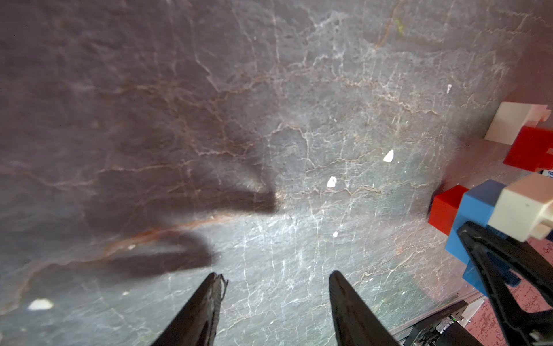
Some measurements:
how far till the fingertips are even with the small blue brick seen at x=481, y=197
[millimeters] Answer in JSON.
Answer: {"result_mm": 62}
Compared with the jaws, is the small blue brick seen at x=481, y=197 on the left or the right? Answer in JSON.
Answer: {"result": "right"}
